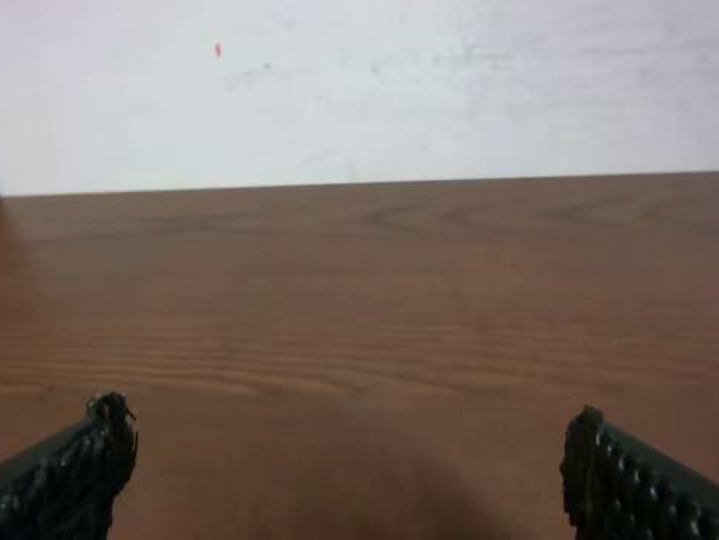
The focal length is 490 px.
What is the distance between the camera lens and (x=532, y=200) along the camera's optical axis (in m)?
0.551

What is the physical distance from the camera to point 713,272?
416 mm

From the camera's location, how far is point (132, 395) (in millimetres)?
330

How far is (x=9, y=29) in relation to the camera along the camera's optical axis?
0.530 m

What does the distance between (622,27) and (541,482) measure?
48.1 cm

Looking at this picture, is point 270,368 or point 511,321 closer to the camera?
point 270,368

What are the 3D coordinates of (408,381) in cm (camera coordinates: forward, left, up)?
(32.9, -3.2, -7.5)

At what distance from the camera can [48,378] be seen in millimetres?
347

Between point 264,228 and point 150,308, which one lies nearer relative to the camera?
point 150,308

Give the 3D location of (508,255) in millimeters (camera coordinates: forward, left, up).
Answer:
(456, -138, 13)

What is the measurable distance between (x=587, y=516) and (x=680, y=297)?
364mm

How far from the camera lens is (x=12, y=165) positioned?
62.0 centimetres

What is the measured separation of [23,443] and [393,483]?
9.22 inches

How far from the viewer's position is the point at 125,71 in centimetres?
55.0

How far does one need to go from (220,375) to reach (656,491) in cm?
30.7

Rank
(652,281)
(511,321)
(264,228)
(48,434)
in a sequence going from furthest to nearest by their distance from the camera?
(264,228) > (652,281) > (511,321) > (48,434)

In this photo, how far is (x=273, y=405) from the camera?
1.038 ft
